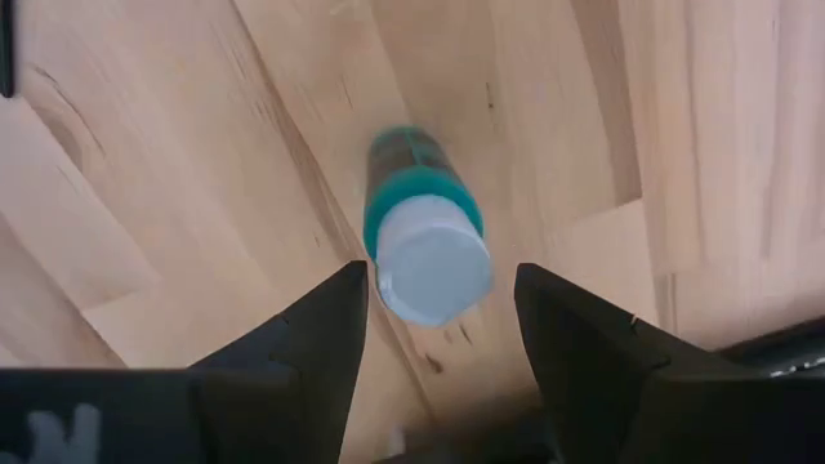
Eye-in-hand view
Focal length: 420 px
- estimated width of the white cap: 25 mm.
- the blue-filled white-capped bottle depth estimate: 98 mm.
- spatial distance the blue-filled white-capped bottle at (422, 214) to the white cap at (431, 257): 11 mm.
- depth at the white cap: 93 mm.
